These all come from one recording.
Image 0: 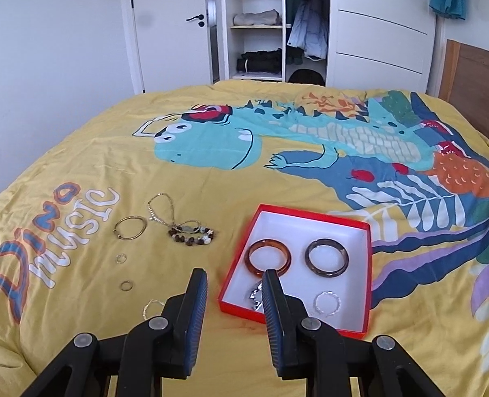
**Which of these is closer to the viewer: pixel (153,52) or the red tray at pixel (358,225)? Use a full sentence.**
Between pixel (153,52) and the red tray at pixel (358,225), the lens is nearest to the red tray at pixel (358,225).

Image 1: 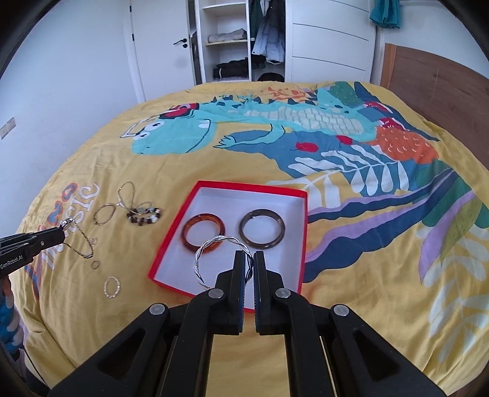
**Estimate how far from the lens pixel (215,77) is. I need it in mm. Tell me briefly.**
The range from the camera to pixel (215,77) is 1393 millimetres.

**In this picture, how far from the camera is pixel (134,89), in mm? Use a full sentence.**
From the look of it, pixel (134,89) is 1750 millimetres from the camera.

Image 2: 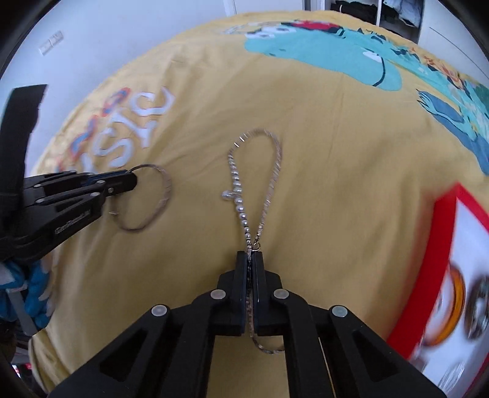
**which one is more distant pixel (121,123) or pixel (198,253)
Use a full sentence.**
As for pixel (121,123) and pixel (198,253), the farther away is pixel (121,123).

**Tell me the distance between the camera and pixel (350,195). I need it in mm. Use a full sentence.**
Relative to the camera, pixel (350,195) sits at a depth of 126 millimetres.

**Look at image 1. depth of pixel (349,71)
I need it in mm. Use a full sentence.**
Seen from the camera, pixel (349,71) lies at a depth of 1054 millimetres.

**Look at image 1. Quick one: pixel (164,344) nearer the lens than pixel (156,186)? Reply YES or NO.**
YES

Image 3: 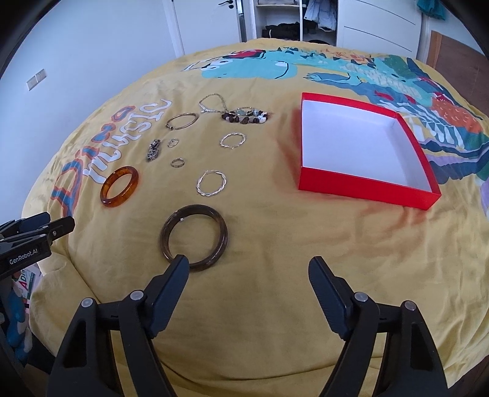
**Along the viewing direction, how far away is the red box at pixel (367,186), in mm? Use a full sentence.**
From where the picture was taken, the red box at pixel (367,186) is about 185 millimetres away.

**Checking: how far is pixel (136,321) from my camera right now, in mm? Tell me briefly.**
The picture puts pixel (136,321) at a depth of 51 millimetres.

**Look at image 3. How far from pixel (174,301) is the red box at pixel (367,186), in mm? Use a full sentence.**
The actual distance between the red box at pixel (367,186) and pixel (174,301) is close to 214 millimetres.

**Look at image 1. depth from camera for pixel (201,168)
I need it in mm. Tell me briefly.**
Pixel (201,168) is at a depth of 423 millimetres.

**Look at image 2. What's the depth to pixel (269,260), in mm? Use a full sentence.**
Seen from the camera, pixel (269,260) lies at a depth of 119 millimetres.

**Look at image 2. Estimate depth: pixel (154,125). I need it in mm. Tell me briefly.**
In camera coordinates, pixel (154,125) has a depth of 193 millimetres.

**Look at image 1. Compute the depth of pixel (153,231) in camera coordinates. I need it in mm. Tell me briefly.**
Pixel (153,231) has a depth from the camera of 316 millimetres.

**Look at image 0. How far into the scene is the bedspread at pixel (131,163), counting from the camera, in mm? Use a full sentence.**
The camera's distance to the bedspread at pixel (131,163) comes out to 639 millimetres.

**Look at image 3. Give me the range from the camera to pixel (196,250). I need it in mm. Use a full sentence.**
Relative to the camera, pixel (196,250) sits at a depth of 186 millimetres.

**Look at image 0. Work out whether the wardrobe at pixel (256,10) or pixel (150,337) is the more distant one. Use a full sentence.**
Between the wardrobe at pixel (256,10) and pixel (150,337), the object deeper in the scene is the wardrobe at pixel (256,10).

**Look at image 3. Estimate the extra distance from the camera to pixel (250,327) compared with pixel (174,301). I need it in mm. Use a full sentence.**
Seen from the camera, pixel (250,327) lies further off than pixel (174,301) by about 61 millimetres.

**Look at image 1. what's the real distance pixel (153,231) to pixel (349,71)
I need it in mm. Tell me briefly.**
The straight-line distance between pixel (153,231) and pixel (349,71) is 1693 millimetres.

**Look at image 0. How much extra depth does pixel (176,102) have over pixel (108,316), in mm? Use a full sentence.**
The depth gap between pixel (108,316) and the farther pixel (176,102) is 763 millimetres.

